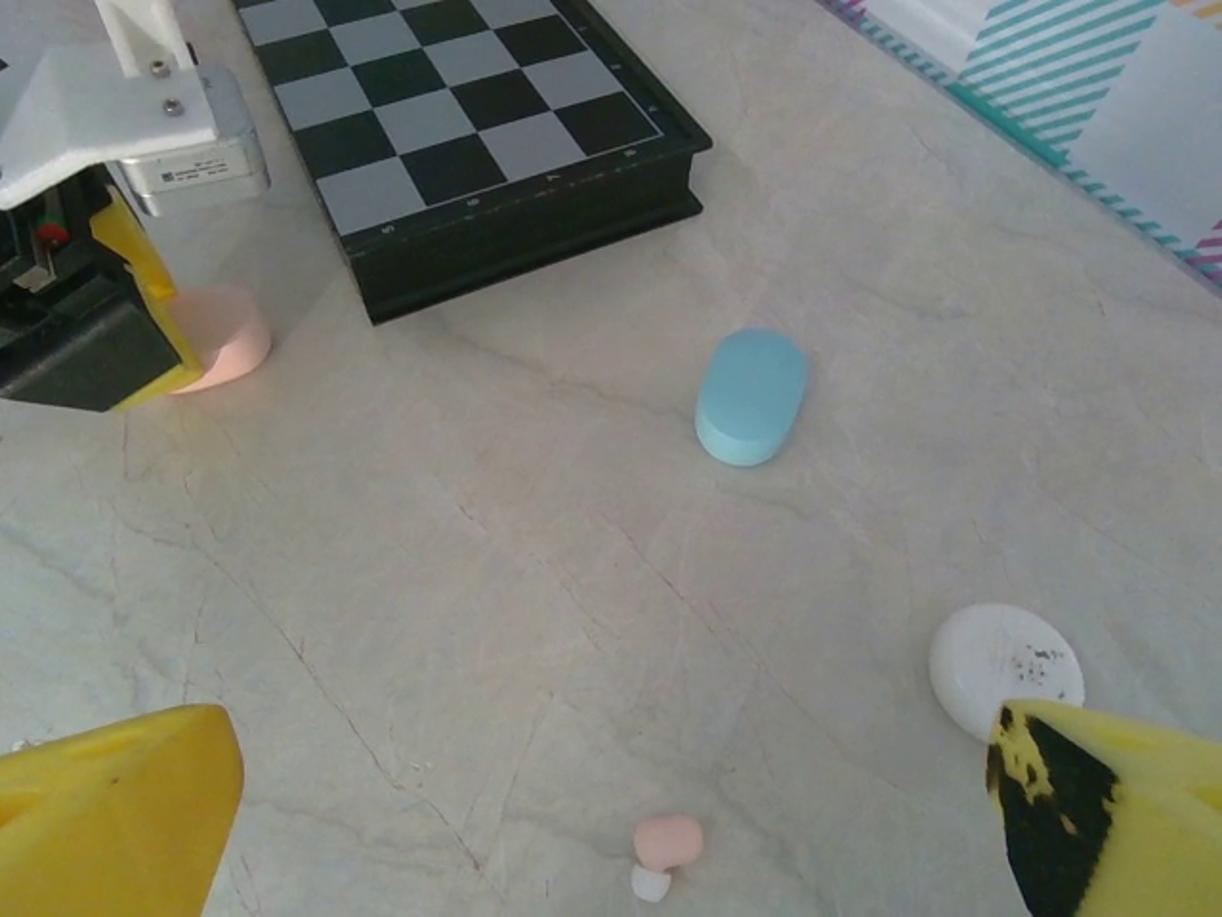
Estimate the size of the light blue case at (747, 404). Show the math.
Actual size ≈ 6.0 cm
Edge pixels: (728, 464), (772, 331)
Size in the image = √((772 − 728)² + (464 − 331)²) = 140 px
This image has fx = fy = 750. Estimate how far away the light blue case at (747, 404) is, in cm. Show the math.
Distance = focal length × actual size / size in the image = 750 × 6.0 / 140 = 32.1 cm
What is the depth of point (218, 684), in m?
0.265
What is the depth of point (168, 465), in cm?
31.1
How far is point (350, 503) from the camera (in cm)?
30.3
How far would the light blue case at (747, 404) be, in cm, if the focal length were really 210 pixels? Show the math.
Distance = focal length × actual size / size in the image = 210 × 6.0 / 140 = 9.0 cm
